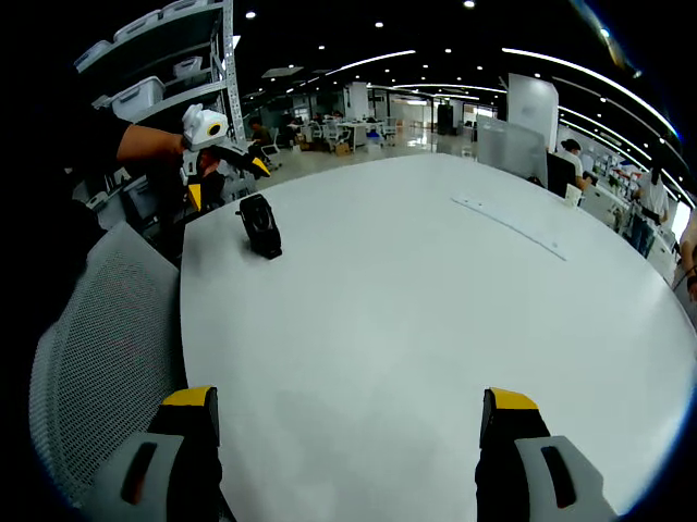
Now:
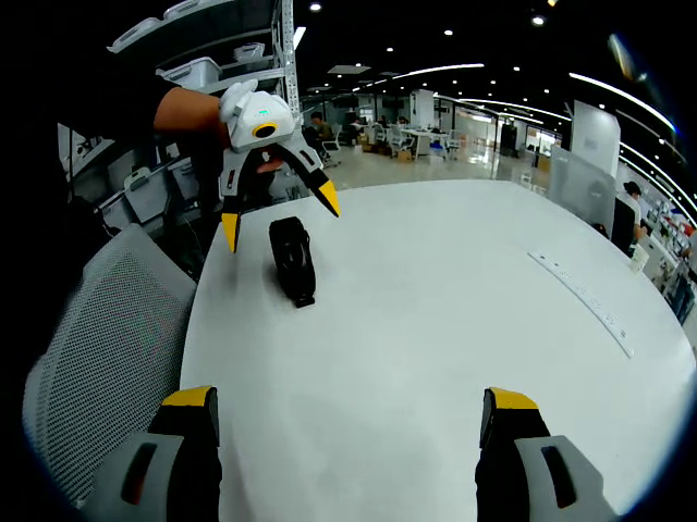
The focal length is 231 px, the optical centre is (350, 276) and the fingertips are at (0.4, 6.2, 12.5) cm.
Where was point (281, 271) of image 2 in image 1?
[253, 234]
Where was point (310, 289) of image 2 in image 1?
[278, 245]
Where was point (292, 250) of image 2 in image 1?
[261, 214]
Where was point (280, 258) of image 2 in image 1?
[251, 221]
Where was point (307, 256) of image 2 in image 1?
[272, 221]
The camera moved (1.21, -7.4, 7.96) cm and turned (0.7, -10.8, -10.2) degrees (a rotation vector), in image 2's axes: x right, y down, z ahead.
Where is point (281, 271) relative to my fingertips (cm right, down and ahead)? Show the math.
Same point in image 1: (253, 234)
Lens distortion: too large to triangulate
Estimated depth ≈ 27.8 cm
Right of the camera ≈ -8.6 cm
Down from the camera ≈ -0.7 cm
Offset = (right, down, depth) - fingertips = (-8.6, -0.7, 27.8) - (0.4, 6.2, 12.5) = (-9.0, -6.9, 15.3) cm
Between the fingers? no
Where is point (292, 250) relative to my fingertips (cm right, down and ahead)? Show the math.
Same point in image 1: (261, 214)
Lens distortion: too large to triangulate
Estimated depth ≈ 26.4 cm
Right of the camera ≈ -6.9 cm
Down from the camera ≈ -3.1 cm
Offset = (right, down, depth) - fingertips = (-6.9, -3.1, 26.4) - (0.4, 6.2, 12.5) = (-7.3, -9.3, 13.9) cm
Between the fingers? no
